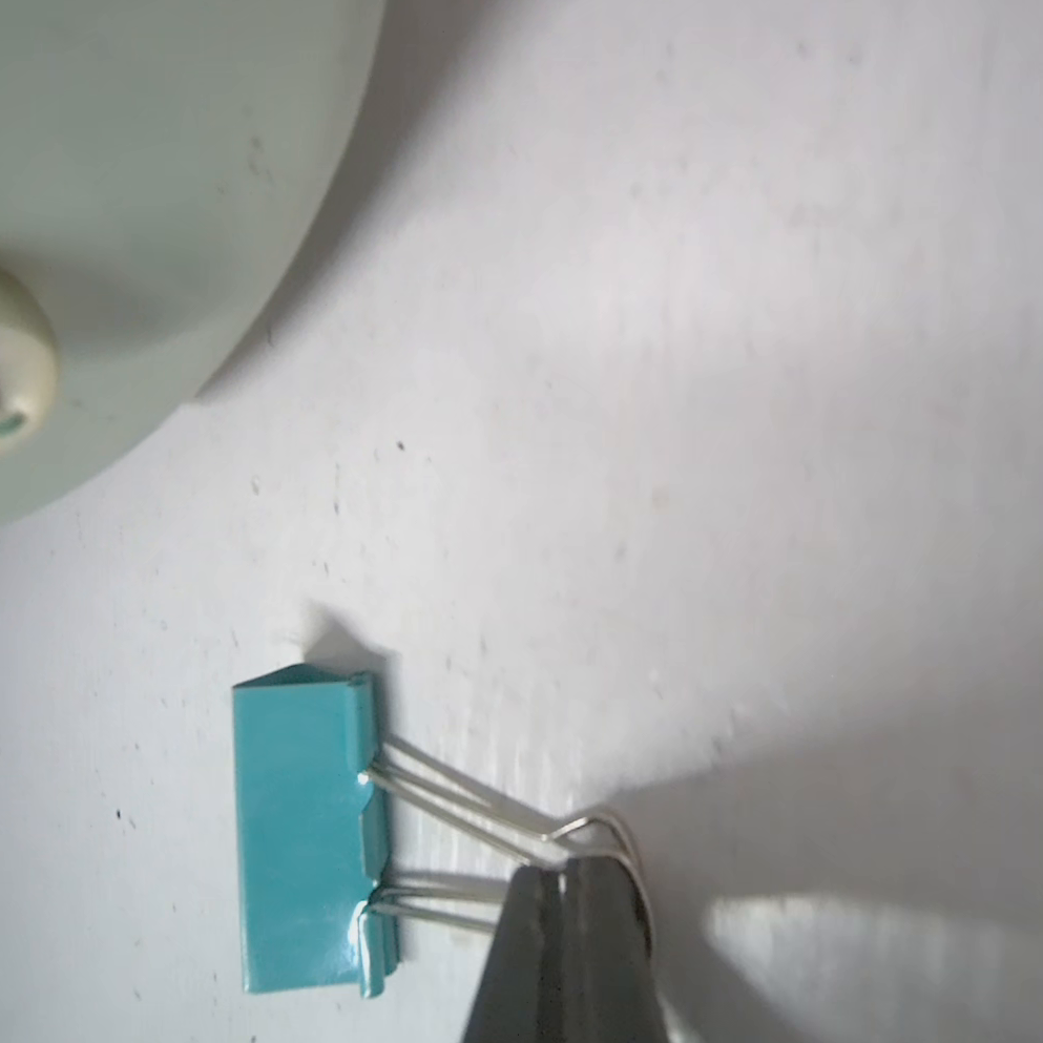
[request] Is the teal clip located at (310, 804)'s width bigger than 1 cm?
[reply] Yes.
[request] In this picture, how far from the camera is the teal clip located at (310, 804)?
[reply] About 11.0 cm from the camera.
